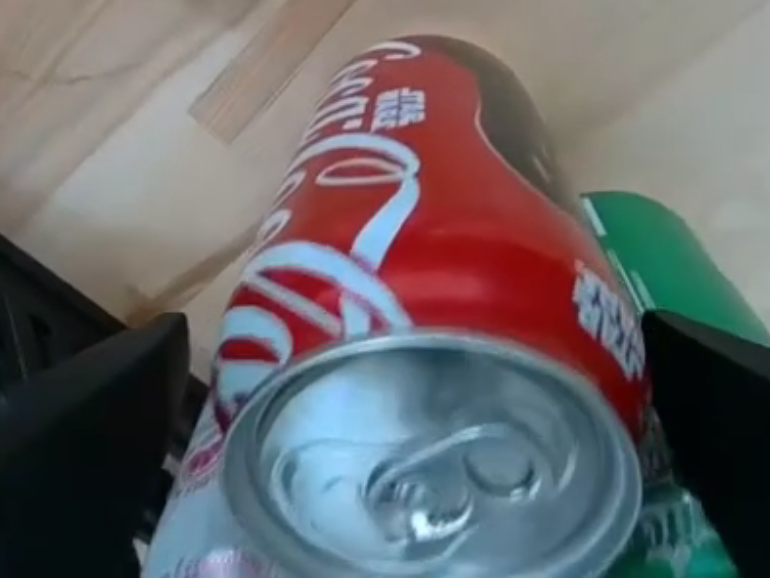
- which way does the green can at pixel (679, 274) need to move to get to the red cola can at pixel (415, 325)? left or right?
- left
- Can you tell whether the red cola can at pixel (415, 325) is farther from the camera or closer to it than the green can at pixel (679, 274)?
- closer
